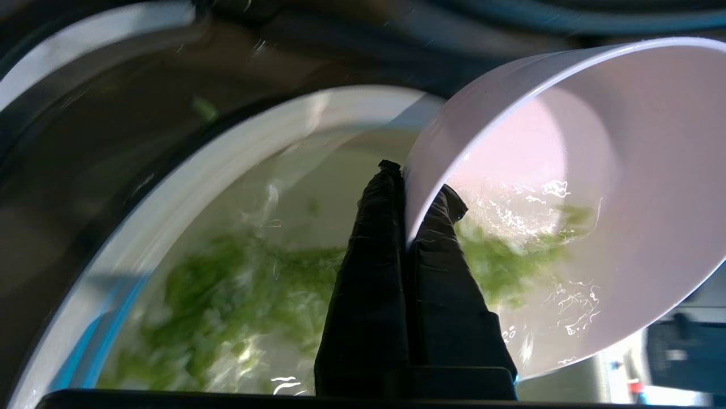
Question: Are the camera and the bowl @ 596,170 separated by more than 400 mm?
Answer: No

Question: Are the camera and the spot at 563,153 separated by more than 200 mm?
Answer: No

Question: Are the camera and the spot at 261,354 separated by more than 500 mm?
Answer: No

